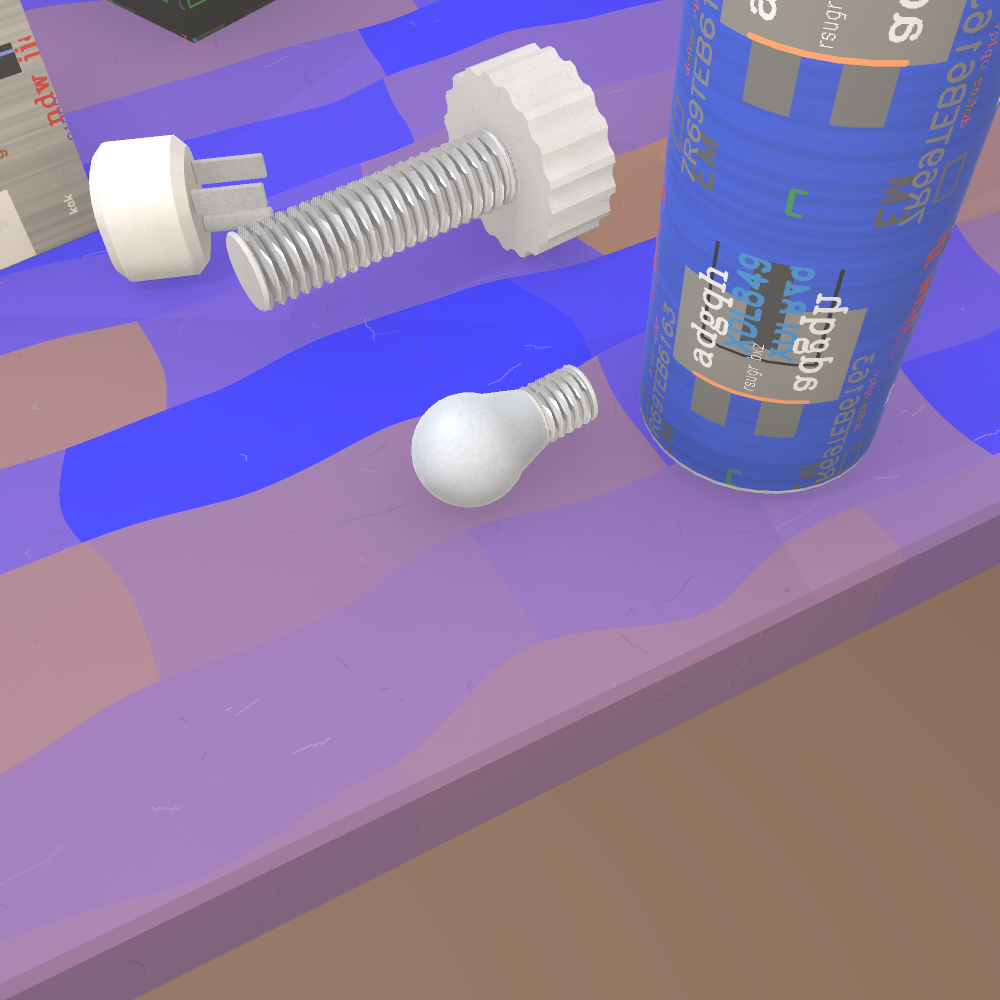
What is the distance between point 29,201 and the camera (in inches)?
10.92

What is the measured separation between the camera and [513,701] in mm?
203

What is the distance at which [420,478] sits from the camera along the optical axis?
223 mm

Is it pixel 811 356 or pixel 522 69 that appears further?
pixel 522 69

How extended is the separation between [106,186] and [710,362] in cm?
15.1

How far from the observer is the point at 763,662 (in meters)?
0.23

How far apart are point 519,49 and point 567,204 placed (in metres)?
0.04

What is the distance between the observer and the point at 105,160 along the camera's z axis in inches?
10.16

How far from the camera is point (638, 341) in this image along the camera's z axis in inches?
10.34

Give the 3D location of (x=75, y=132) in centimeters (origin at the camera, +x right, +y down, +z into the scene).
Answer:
(-12.9, -11.2, 32.5)

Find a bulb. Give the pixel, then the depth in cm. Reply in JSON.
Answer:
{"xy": [496, 435], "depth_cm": 21.6}

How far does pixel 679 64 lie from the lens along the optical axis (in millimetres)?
178

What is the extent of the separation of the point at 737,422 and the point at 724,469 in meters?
0.01

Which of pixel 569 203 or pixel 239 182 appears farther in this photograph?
pixel 239 182

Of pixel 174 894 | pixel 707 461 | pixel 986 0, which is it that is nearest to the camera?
pixel 986 0

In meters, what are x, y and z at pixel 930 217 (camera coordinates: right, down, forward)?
(0.071, -0.047, 0.176)

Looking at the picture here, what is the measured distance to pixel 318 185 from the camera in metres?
0.31

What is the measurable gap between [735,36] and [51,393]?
0.584 feet
